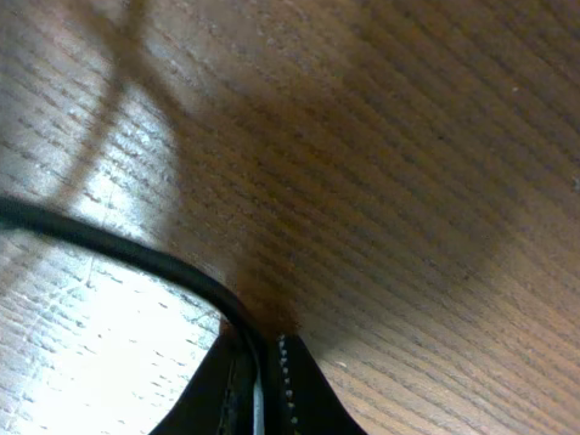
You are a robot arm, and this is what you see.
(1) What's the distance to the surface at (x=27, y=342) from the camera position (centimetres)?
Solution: Close to 8.8 centimetres.
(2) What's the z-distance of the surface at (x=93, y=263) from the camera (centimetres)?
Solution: Depth: 8.2 centimetres.
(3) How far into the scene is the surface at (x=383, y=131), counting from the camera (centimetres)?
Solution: It's about 7.6 centimetres away.
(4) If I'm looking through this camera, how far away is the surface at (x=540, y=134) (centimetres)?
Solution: Roughly 7.9 centimetres from the viewpoint.
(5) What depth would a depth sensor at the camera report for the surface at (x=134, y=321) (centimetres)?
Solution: Looks like 8.8 centimetres.
